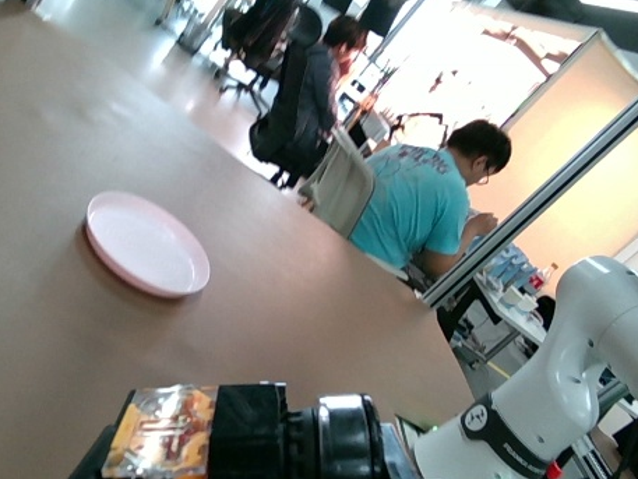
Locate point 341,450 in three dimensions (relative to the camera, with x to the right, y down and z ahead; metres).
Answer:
(0.005, 0.048, 0.123)

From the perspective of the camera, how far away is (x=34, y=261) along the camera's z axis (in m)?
0.569

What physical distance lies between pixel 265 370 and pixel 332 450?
2.031 feet

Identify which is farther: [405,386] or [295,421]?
[405,386]

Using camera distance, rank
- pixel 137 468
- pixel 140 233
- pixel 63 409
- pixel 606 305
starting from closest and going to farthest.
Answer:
pixel 137 468, pixel 63 409, pixel 606 305, pixel 140 233

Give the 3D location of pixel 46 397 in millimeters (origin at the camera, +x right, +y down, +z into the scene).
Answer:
(-237, 138, 455)

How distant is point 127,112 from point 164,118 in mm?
126

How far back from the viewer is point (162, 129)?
1139 millimetres

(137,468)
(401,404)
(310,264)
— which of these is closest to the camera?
(137,468)

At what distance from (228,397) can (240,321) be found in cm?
64.9

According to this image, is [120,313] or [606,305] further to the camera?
[606,305]

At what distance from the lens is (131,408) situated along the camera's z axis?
13.4 cm

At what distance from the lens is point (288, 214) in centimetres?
129.7

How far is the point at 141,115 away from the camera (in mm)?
1118

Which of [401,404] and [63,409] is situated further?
[401,404]

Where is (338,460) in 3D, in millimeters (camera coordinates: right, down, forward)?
(4, 49, 121)

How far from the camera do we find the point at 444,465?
2.507 ft

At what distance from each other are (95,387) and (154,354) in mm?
98

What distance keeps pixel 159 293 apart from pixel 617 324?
56.1cm

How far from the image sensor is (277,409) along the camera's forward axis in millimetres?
132

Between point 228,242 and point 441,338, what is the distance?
68.9 centimetres

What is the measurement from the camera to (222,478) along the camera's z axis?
0.386ft

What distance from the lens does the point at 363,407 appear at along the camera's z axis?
0.134 m
